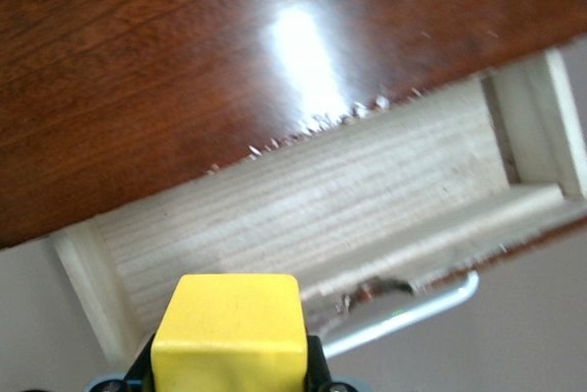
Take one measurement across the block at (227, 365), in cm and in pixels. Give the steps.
True size ≈ 4.8 cm
Edge pixels: (152, 365), (307, 365)
Size in pixels = 307 - 152 = 155 px
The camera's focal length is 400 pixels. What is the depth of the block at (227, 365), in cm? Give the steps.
Depth = focal length · true size / size in pixels = 400 · 4.8 / 155 = 12.4 cm
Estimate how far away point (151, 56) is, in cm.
18.2
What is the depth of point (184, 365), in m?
0.120
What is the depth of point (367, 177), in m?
0.282
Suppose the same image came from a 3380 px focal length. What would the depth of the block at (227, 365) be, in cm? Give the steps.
Depth = focal length · true size / size in pixels = 3380 · 4.8 / 155 = 104.7 cm
